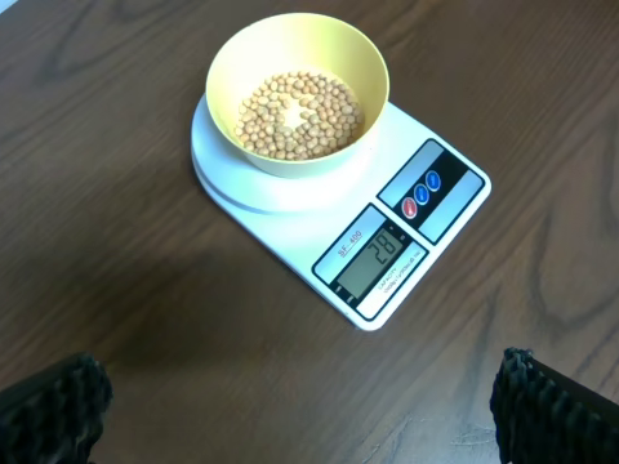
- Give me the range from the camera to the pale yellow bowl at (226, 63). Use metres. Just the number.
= 0.286
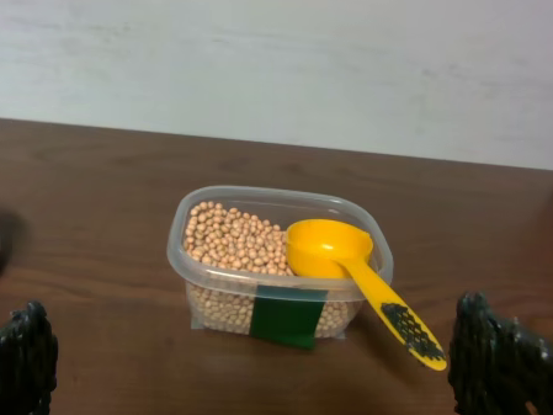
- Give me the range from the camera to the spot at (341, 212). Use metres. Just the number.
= 0.346
